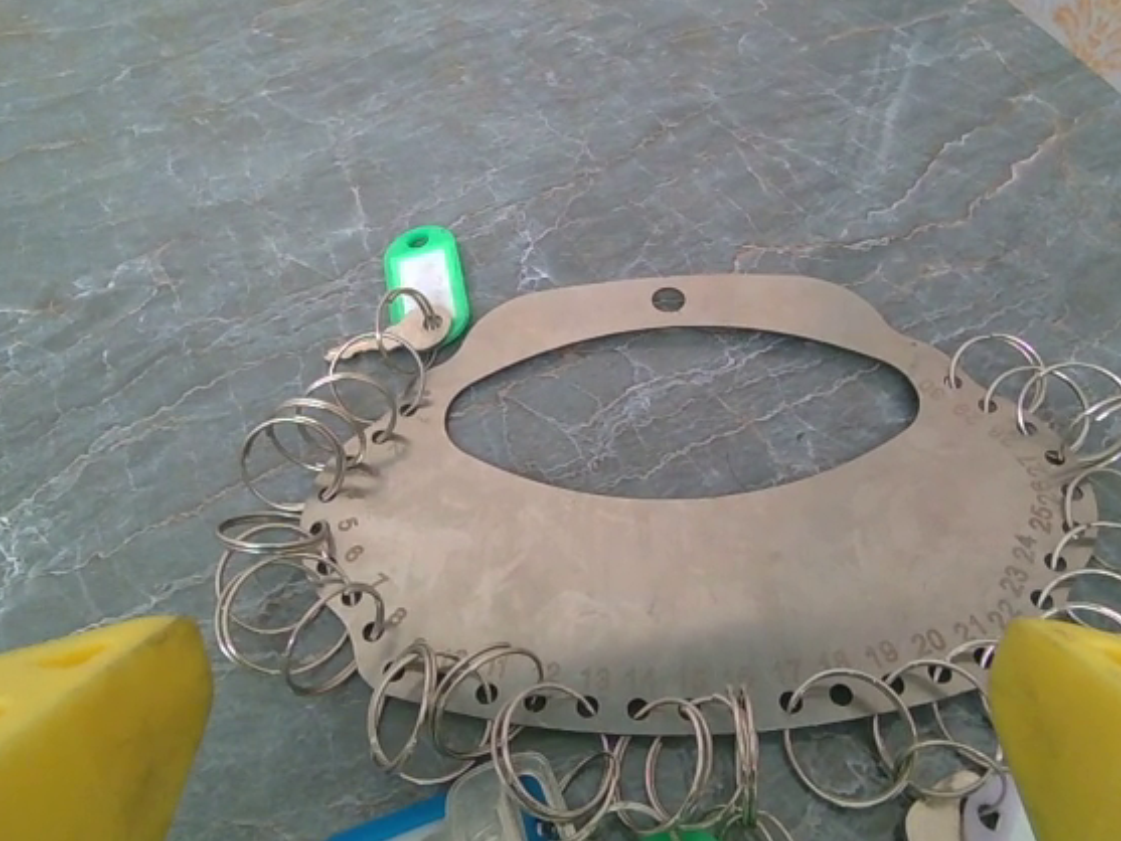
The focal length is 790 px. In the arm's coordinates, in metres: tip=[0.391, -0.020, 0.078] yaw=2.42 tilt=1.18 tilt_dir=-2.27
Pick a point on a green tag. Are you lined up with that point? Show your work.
Green tag: at (421, 260)
Going straight down, the gripper lands at: (620, 788)
Gap right in the image: about -0.055 m
Gap up in the image: about 0.135 m
Image right, in the arm's axes = (cos(yaw), sin(yaw)) = (cos(2.42), sin(2.42)) = (-0.751, 0.661)
Image up, in the arm's axes = (-sin(yaw), cos(yaw)) = (-0.661, -0.751)
Move = gap right * image right + gap up * image up = -0.055 * (-0.751, 0.661) + 0.135 * (-0.661, -0.751) = (-0.048, -0.138) m
Goal = tip + move = (0.391, -0.020) + (-0.048, -0.138) = (0.343, -0.158) m
Distance to move = sqrt((-0.048)^2 + (-0.138)^2) = 0.146 m
Lined up (within 0.02 m)? 0.146 >= 0.02, so no
